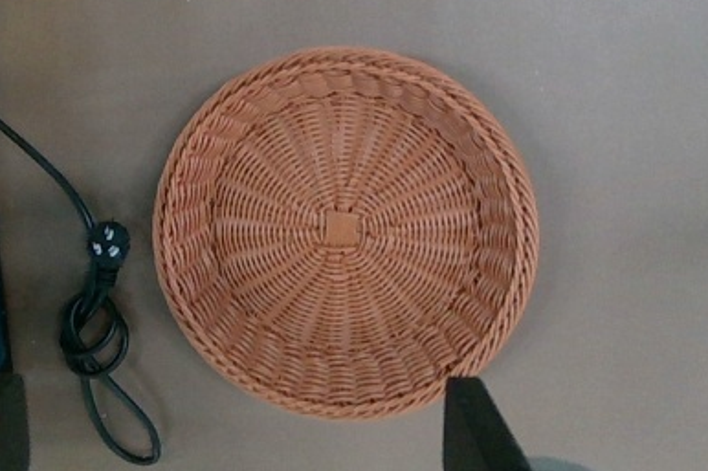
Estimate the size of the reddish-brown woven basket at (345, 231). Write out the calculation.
Physical span ≈ 28.7 cm
Edge pixels: (154, 232), (536, 232)
Span in the image = 536 - 154 = 382 px
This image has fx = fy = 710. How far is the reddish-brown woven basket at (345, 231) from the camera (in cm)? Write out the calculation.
Depth = focal length × physical span / span in the image = 710 × 28.7 / 382 = 53.3 cm
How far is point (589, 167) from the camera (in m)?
0.566
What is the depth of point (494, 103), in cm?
56.6
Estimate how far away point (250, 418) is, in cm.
63.0
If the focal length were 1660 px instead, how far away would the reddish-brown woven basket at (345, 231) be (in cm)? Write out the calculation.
Depth = focal length × physical span / span in the image = 1660 × 28.7 / 382 = 124.7 cm
